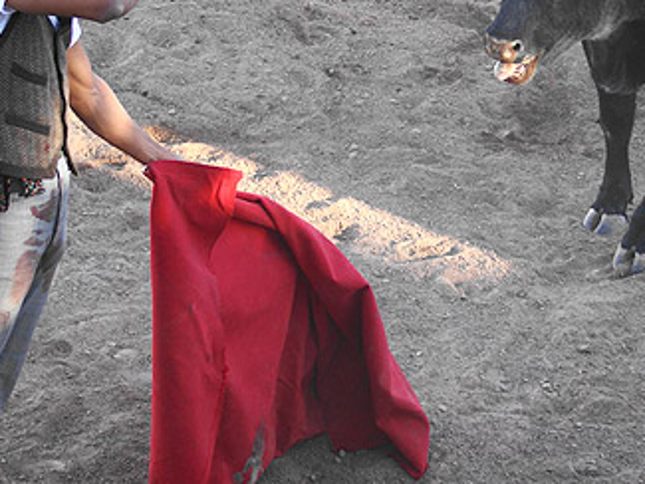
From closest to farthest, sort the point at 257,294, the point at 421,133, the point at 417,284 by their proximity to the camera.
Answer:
1. the point at 257,294
2. the point at 417,284
3. the point at 421,133

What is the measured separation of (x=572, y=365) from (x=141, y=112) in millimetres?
3768

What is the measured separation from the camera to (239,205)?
763 cm

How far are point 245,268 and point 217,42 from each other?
6.21 m

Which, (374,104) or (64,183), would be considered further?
(374,104)

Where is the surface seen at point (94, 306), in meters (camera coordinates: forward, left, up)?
(9.95, 0.89, -0.25)

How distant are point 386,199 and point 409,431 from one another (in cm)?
353

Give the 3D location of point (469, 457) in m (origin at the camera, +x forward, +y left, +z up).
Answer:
(8.56, -0.49, -0.72)

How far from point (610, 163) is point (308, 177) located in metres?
1.44

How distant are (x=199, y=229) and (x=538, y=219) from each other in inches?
180

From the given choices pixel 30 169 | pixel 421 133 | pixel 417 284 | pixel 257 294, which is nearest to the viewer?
pixel 30 169

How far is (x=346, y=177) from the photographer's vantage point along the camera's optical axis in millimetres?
12006

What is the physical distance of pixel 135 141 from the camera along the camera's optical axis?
7237 mm

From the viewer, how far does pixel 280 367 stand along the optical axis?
8.09 meters

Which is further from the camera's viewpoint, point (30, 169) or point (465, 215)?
point (465, 215)

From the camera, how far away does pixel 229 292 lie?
757 cm

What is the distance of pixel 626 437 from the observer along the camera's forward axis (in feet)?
29.0

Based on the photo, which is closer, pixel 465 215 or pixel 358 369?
pixel 358 369

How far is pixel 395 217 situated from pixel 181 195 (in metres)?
4.36

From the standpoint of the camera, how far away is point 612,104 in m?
11.3

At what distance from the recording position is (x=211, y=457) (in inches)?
296

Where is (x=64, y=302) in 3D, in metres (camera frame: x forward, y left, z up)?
(9.97, 1.01, -0.24)

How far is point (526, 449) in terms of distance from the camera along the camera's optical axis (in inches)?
342
